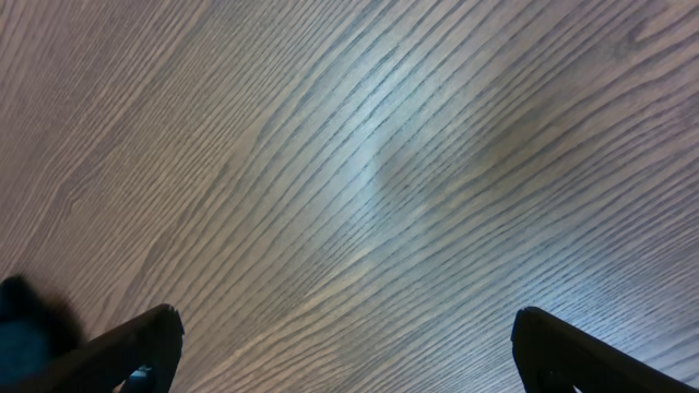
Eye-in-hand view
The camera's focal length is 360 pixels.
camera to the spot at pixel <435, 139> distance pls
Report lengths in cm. 23.3
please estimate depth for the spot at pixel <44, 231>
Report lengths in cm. 34.4
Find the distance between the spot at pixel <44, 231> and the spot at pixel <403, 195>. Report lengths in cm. 35.2
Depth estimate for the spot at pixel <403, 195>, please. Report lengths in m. 0.246
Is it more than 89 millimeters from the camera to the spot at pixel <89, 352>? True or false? false
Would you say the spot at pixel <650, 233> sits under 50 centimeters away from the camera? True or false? true
